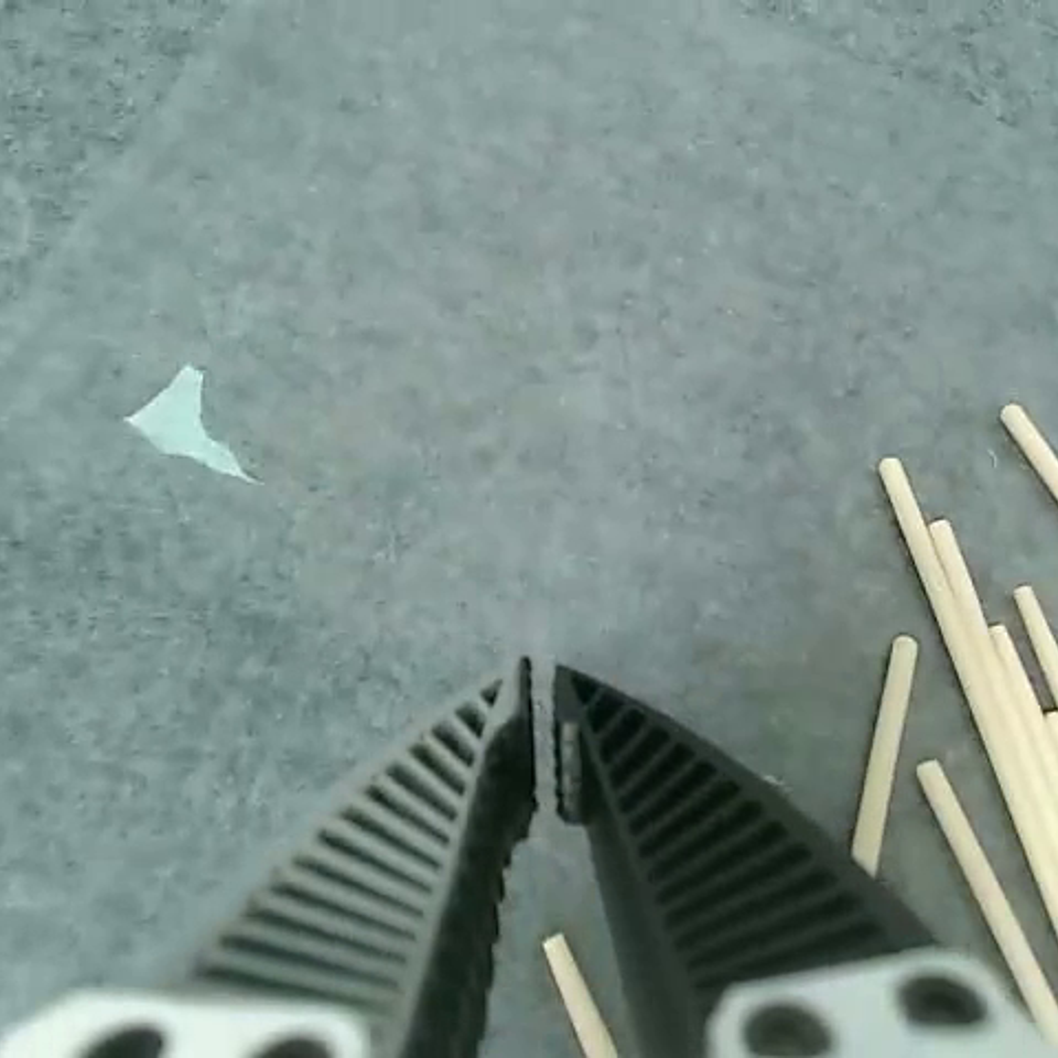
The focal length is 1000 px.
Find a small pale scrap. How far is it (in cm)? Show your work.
Location: (168, 419)
Edges: (159, 392), (236, 477)
Apparent size = √((236 − 159)² + (477 − 392)²) = 115 px
Real size ≈ 2.1 cm
Distance from the camera = focal length × real size / apparent size = 1000 × 2.1 / 115 = 18.3 cm
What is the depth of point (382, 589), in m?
0.183
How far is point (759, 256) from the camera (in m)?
0.221
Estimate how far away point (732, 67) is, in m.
0.234
